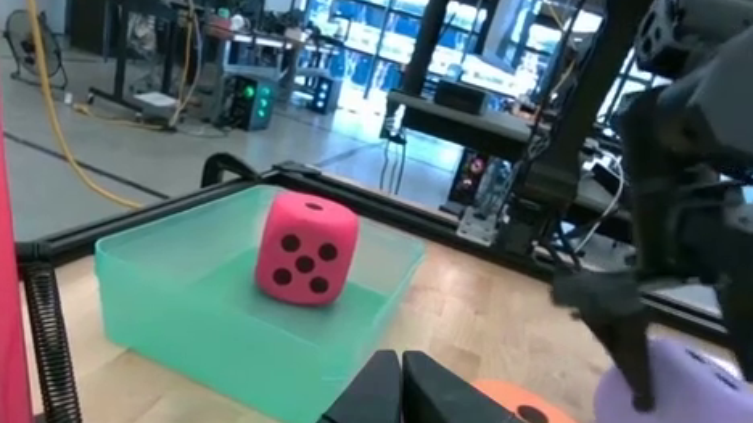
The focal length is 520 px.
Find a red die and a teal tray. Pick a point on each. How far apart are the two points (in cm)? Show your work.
Red die: pixel (309, 237), depth ≈ 44.3 cm
Teal tray: pixel (274, 353), depth ≈ 31.3 cm
Difference in the image plane ≈ 8.0 cm
Depth difference = 44.3 - 31.3 = 13.0 cm
Straight-line distance = √(difference in the image plane² + depth difference²) = √(8.0² + 13.0²) = 15.3 cm
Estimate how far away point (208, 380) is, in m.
0.345
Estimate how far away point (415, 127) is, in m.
1.278
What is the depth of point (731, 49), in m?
0.277
